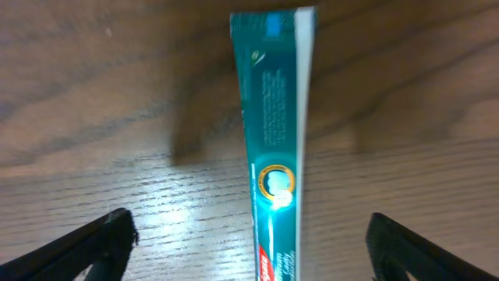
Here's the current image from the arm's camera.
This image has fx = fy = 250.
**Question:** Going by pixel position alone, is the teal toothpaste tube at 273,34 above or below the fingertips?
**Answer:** above

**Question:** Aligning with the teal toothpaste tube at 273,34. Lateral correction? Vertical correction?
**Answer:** 10 mm to the right, 67 mm up

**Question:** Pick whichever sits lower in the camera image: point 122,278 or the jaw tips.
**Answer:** point 122,278

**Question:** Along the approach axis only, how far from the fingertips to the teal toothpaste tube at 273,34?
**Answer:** 36 mm

